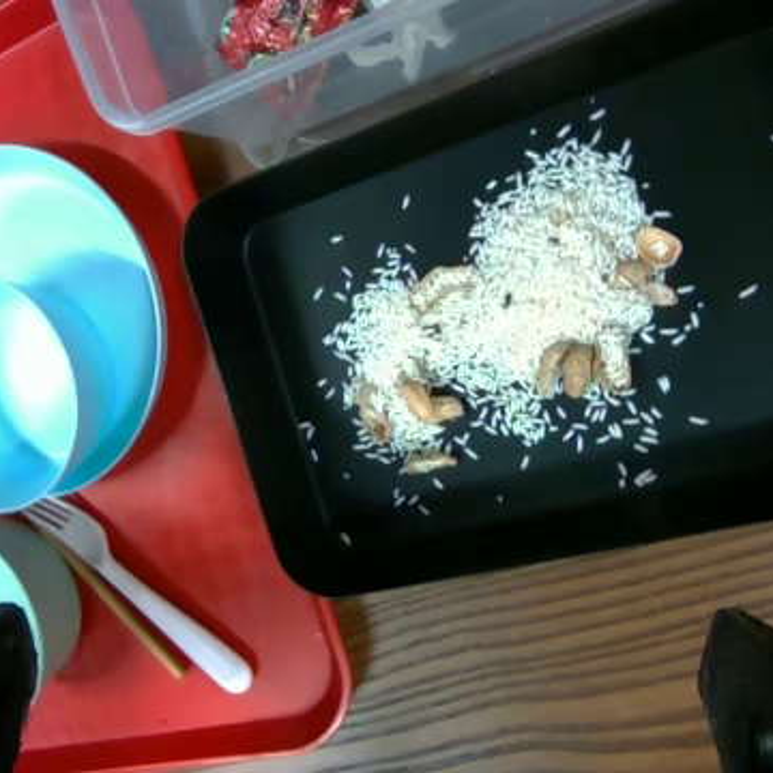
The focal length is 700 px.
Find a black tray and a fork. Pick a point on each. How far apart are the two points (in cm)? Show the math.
Black tray: pixel (748, 86), depth ~ 26.6 cm
Fork: pixel (56, 516), depth ~ 39.0 cm
Gap in the image plane ~ 37.2 cm
Depth gap = 39.0 - 26.6 = 12.4 cm
Total distance = sqrt(gap in the image plane**2 + depth gap**2) = sqrt(37.2**2 + 12.4**2) = 39.2 cm
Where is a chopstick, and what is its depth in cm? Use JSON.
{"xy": [174, 666], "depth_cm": 37.9}
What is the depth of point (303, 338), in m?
0.336
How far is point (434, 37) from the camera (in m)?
0.238
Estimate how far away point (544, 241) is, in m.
0.290
